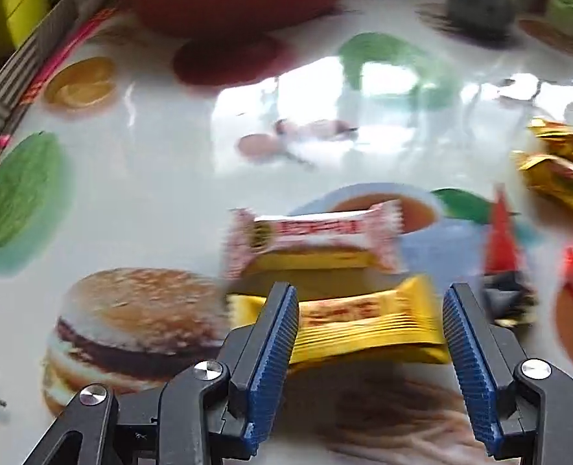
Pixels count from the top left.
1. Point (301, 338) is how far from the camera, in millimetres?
137
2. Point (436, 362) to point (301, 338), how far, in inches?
2
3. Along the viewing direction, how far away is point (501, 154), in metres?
0.21
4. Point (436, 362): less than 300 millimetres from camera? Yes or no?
Yes
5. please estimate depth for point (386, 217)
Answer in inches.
7
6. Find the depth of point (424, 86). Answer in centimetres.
25
